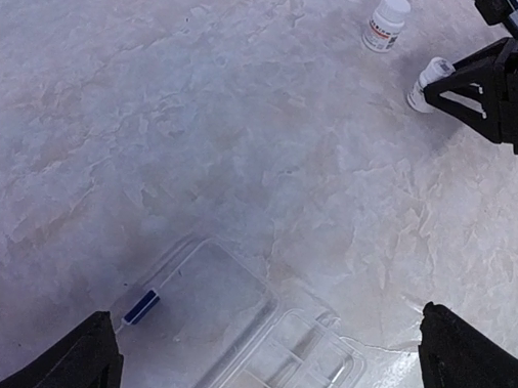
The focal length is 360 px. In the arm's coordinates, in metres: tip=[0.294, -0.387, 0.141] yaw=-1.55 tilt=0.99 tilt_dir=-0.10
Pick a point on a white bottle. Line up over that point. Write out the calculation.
White bottle: at (425, 84)
Spot straight below the gripper: (232, 338)
Error right in the picture ≈ 0.159 m
Error up in the picture ≈ 0.193 m
Picture right, in the arm's axes = (cos(yaw), sin(yaw)) = (cos(-1.55), sin(-1.55)) = (0.021, -1.000)
Picture up, in the arm's axes = (-sin(yaw), cos(yaw)) = (1.000, 0.021)
Move = error right × picture right + error up × picture up = 0.159 × (0.021, -1.000) + 0.193 × (1.000, 0.021) = (0.196, -0.155) m
Goal = tip + move = (0.294, -0.387) + (0.196, -0.155) = (0.490, -0.542) m
Length of the move = √(0.196² + (-0.155)²) = 0.250 m
Lined up before moving (within 0.02 m)? 0.250 ≥ 0.02, so no
